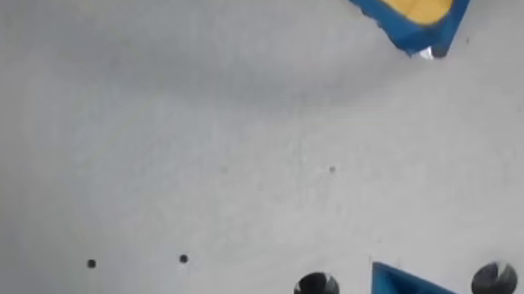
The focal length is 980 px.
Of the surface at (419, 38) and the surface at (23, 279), the surface at (23, 279) is lower.
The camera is 35.4 cm above the table.
